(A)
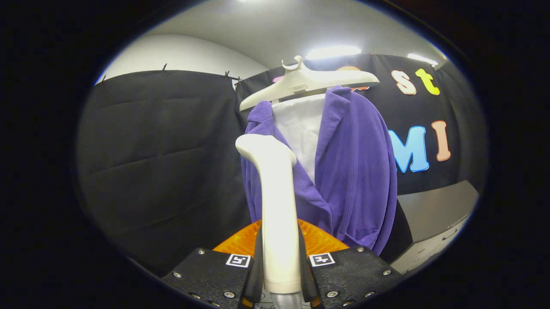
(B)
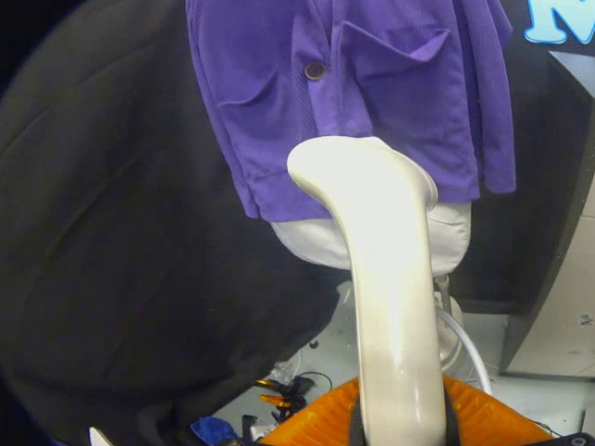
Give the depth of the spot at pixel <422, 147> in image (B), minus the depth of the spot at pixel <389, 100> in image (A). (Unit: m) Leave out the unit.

-0.307

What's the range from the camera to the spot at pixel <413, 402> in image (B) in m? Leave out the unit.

0.084

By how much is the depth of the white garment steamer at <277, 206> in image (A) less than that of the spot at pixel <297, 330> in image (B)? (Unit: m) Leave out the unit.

1.219

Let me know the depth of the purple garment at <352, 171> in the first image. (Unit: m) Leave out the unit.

0.234

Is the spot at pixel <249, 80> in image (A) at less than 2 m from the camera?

Yep

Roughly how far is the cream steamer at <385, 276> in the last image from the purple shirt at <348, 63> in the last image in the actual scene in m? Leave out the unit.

0.242

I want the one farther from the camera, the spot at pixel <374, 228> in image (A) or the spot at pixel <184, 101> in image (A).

spot at pixel <184, 101> in image (A)

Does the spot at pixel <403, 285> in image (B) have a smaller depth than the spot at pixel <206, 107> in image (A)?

Yep

